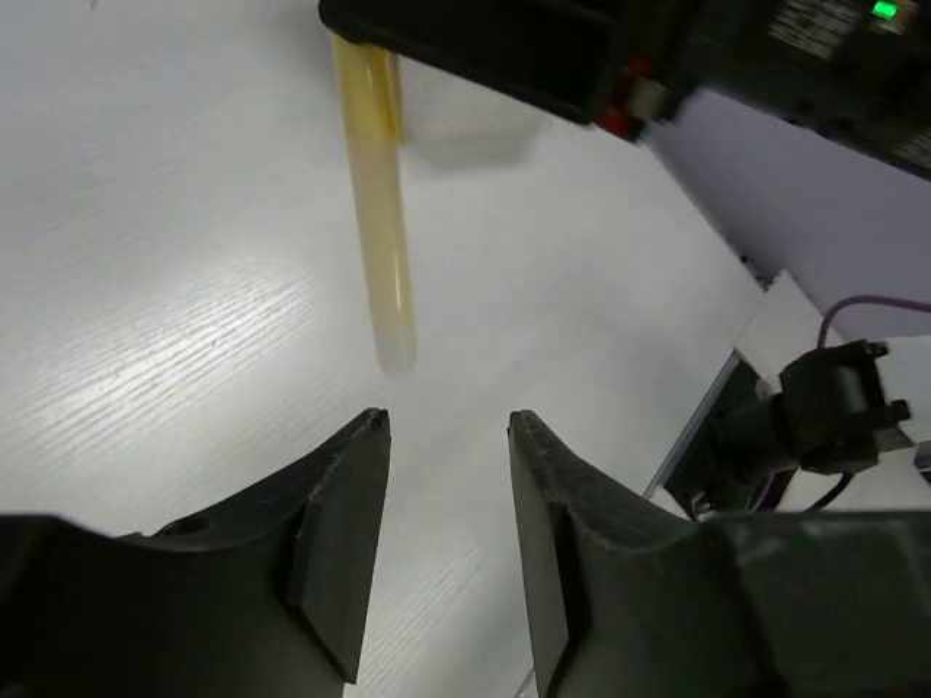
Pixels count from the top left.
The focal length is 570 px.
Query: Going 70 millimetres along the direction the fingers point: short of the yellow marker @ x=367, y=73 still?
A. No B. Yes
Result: B.
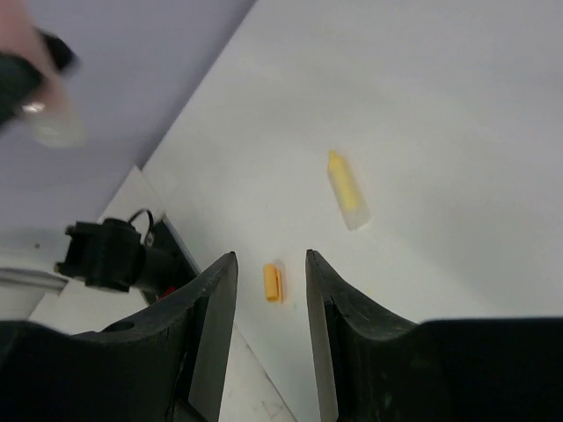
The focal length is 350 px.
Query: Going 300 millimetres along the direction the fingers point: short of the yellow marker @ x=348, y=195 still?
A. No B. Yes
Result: A.
